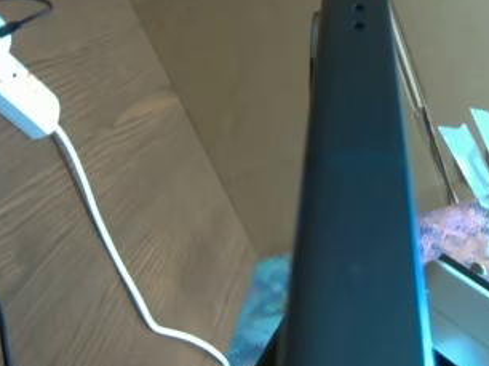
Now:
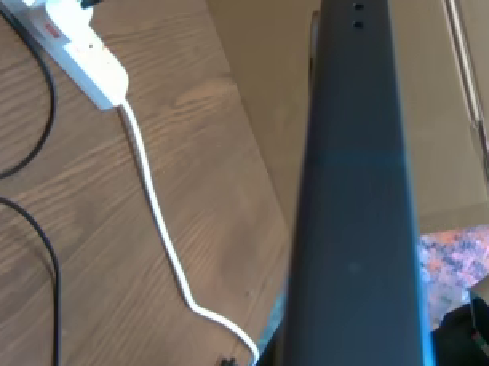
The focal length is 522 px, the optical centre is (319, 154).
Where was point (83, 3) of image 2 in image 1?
[0, 32]
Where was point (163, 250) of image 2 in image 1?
[117, 274]
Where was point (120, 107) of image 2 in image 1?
[54, 134]
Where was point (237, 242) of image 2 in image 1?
[195, 255]
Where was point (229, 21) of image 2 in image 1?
[162, 33]
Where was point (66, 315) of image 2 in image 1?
[17, 357]
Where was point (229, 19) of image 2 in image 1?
[162, 31]
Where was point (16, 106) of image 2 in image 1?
out of view
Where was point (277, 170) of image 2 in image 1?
[229, 178]
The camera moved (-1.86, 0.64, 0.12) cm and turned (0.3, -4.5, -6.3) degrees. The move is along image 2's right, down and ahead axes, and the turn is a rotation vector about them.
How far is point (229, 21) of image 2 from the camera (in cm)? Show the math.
Match in image 1: (162, 33)
Lens distortion: small
Without the rotation = (162, 33) rotated by (-0.3, 4.5, 6.3) degrees = (220, 24)
Disparity in x = 220 - 229 = -9 px, too small to triangulate
Depth ≈ 100.1 cm
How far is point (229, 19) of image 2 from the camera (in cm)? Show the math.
Match in image 1: (162, 31)
Lens distortion: small
Without the rotation = (162, 31) rotated by (-0.3, 4.5, 6.3) degrees = (220, 22)
Disparity in x = 220 - 229 = -9 px, too small to triangulate
Depth ≈ 100.0 cm
